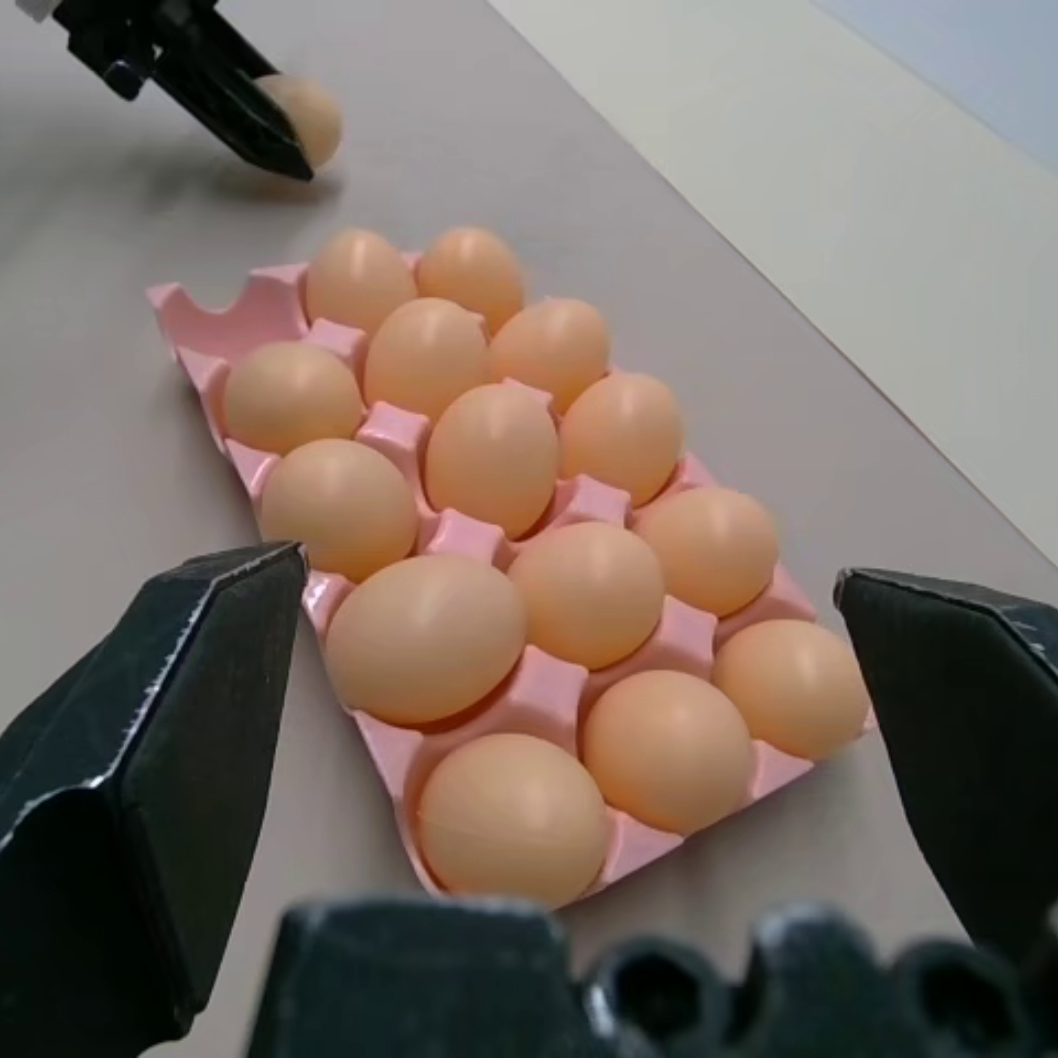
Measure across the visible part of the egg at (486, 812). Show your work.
True span ~ 4.2 cm
Opposite edges: (420, 803), (609, 831)
Span in pixels = sqrt((609 - 420)**2 + (831 - 803)**2) = 191 px
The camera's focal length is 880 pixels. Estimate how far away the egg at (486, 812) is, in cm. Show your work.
Depth = focal length * true span / span in pixels = 880 * 4.2 / 191 = 19.4 cm
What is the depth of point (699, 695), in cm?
21.2
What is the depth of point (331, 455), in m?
0.229
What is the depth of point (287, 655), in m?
0.095
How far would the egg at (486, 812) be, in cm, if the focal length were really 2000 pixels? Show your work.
Depth = focal length * true span / span in pixels = 2000 * 4.2 / 191 = 44.0 cm
